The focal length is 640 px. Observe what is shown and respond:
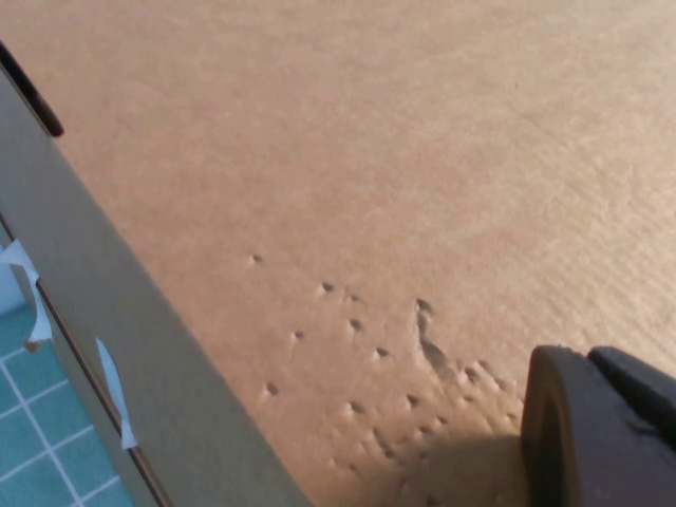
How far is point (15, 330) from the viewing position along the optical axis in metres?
0.486

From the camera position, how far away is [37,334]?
38.5 centimetres

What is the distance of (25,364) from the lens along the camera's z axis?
467mm

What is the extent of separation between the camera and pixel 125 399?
0.257 metres

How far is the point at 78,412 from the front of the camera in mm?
446

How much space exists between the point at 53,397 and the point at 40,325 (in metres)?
0.094

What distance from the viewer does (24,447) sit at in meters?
0.427

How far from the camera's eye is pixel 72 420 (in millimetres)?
442

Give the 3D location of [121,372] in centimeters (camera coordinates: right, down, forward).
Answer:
(-7.8, 4.1, 23.8)

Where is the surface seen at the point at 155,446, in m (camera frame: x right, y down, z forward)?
(-0.067, 0.071, 0.244)

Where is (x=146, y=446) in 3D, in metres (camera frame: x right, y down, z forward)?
(-0.076, 0.076, 0.262)

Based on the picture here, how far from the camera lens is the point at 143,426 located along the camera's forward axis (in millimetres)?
249

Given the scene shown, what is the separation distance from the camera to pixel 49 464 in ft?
1.382
